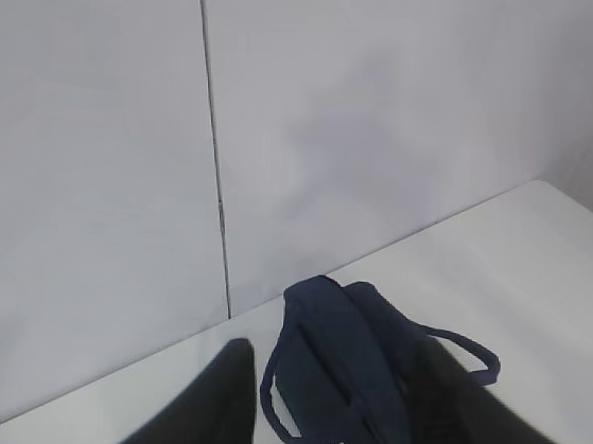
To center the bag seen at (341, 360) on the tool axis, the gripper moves 1.1 centimeters to the right and 19.0 centimeters down.
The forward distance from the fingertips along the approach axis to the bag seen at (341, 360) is 28.9 centimeters.
